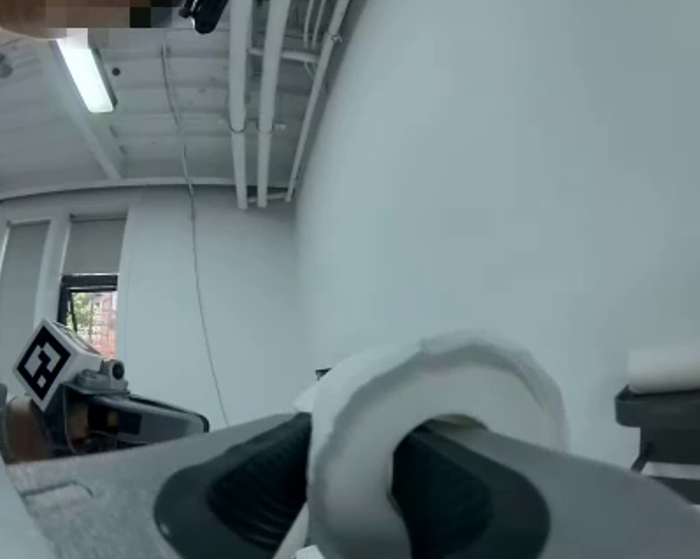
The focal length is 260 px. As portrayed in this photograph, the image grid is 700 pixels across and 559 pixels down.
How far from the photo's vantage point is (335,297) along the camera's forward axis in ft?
4.187

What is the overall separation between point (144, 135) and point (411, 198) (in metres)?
2.528

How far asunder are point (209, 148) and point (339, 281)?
6.450 ft

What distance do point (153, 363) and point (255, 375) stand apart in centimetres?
87.7

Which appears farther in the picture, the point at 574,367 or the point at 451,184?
the point at 451,184

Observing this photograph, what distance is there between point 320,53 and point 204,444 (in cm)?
167.5

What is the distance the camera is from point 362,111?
0.959 metres

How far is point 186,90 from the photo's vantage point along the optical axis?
61.49 inches

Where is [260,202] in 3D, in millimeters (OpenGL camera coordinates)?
(-861, 750, -2442)

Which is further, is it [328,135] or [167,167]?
[167,167]

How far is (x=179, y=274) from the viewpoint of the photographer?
2.138 metres

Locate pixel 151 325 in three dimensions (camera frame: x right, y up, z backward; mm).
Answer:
(-1691, -381, -1931)

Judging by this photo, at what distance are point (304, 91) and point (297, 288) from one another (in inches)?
63.42

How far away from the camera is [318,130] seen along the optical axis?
5.407ft

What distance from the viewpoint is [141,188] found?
2.265 m

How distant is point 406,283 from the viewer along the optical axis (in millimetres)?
684

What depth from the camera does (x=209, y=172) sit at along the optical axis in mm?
2320

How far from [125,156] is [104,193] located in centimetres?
52.4

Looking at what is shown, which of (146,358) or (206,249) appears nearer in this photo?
(146,358)

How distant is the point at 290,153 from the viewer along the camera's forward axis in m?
2.320

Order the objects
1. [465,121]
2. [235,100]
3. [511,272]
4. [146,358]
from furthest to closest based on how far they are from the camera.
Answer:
[146,358] > [235,100] > [465,121] > [511,272]

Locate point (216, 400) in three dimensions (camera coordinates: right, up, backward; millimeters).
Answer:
(-1081, -980, -1898)

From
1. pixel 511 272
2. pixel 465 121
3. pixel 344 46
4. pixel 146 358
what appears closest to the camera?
pixel 511 272
